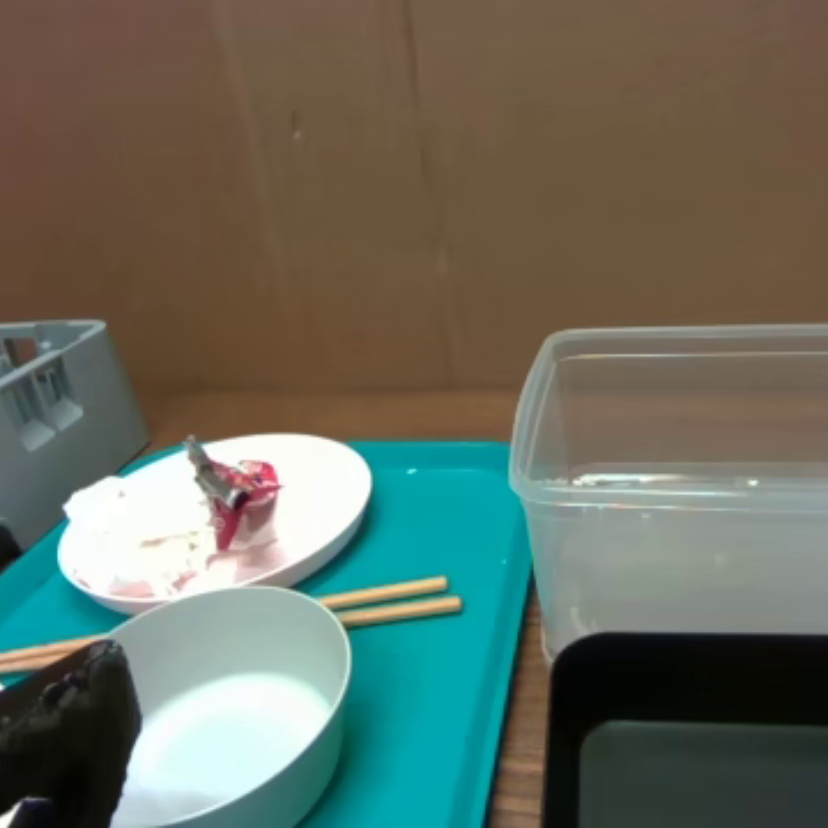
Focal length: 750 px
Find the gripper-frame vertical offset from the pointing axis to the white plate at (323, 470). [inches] down by 6.7 inches
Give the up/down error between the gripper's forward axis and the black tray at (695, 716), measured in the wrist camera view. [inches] down by 6.8 inches
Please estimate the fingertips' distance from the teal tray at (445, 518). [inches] 14.6 inches
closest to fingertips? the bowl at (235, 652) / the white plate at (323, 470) the bowl
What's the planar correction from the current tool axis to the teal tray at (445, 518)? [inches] left by 1.1 inches; down by 7.1 inches
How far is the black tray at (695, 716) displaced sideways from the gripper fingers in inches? right by 3.4 inches
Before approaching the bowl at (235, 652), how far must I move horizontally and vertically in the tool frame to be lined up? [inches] left by 4.6 inches; down by 6.7 inches
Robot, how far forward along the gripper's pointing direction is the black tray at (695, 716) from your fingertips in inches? 6.2 inches
